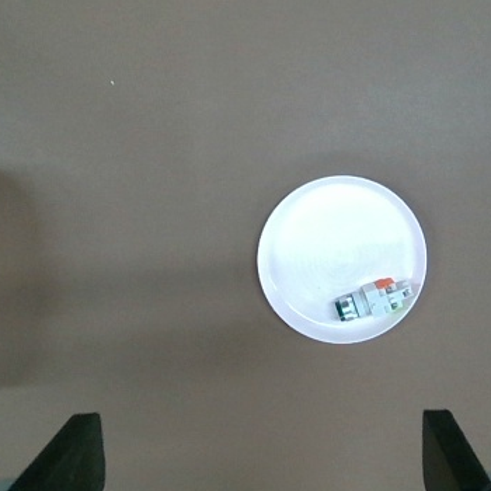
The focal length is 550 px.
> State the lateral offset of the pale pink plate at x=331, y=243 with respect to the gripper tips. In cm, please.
Right 5.1 cm
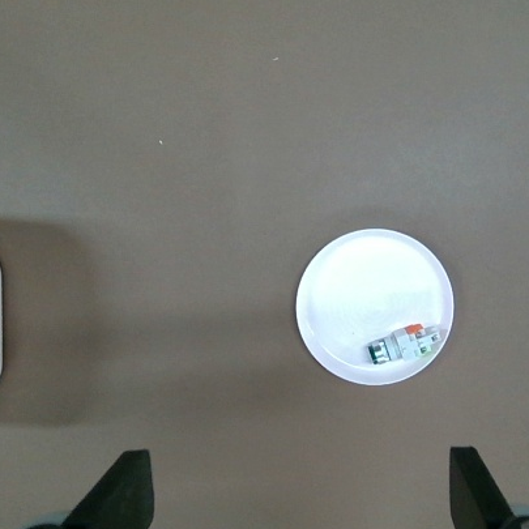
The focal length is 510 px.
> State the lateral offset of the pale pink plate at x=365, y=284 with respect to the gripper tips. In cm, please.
Right 5.1 cm
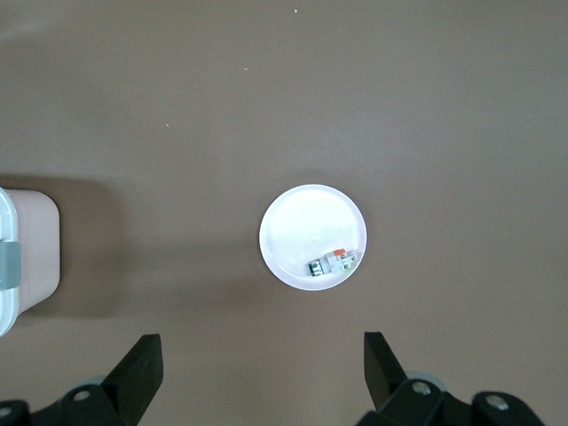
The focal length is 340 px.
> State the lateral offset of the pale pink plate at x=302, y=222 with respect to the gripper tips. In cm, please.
Right 4.3 cm
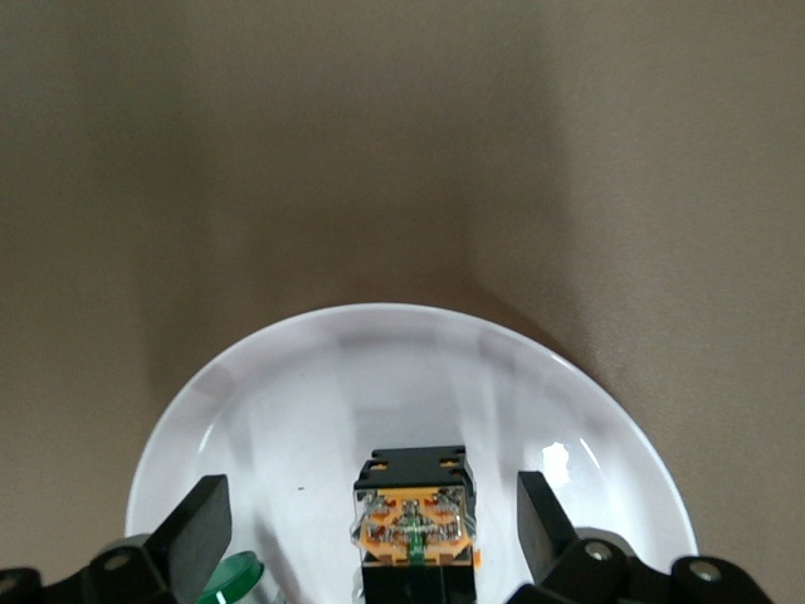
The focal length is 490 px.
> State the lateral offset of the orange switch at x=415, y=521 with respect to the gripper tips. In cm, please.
Right 1.3 cm
